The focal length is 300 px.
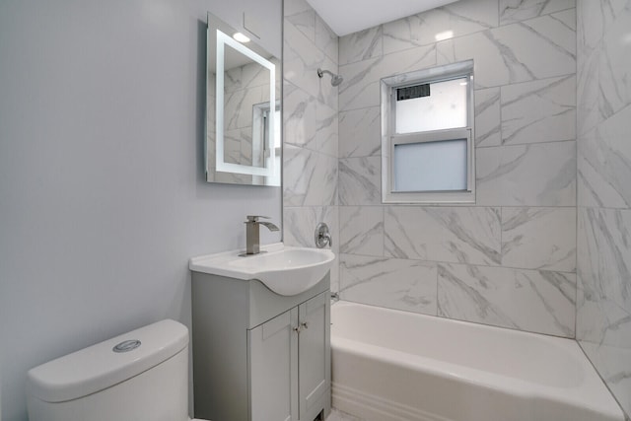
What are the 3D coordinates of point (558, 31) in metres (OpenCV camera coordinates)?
(1.46, -1.08, 1.77)

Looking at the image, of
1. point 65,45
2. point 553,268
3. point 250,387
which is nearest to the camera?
point 65,45

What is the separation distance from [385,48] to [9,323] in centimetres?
256

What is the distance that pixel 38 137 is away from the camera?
2.74 ft

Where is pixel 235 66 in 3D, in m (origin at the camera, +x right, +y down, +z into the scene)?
(-0.40, -0.71, 1.46)

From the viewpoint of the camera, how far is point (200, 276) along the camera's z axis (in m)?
1.23

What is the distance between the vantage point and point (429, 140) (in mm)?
2285

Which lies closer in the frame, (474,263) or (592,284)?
(592,284)

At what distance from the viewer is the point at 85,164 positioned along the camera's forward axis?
929 millimetres

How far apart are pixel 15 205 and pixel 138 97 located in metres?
0.51

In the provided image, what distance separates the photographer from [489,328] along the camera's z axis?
76.3 inches

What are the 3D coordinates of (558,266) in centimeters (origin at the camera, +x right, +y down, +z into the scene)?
(147, 34, 179)

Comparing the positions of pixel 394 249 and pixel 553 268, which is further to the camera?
pixel 394 249

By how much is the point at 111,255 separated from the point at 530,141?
2277 mm

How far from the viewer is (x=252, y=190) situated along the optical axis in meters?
1.62

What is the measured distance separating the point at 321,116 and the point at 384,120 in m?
0.52

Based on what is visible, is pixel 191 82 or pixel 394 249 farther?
pixel 394 249

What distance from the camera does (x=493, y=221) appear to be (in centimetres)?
195

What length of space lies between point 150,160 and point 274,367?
3.12ft

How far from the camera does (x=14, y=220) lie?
792 millimetres

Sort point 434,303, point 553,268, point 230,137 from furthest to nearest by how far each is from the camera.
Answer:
point 434,303, point 553,268, point 230,137

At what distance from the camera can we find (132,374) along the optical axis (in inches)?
31.2

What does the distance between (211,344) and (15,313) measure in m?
0.61
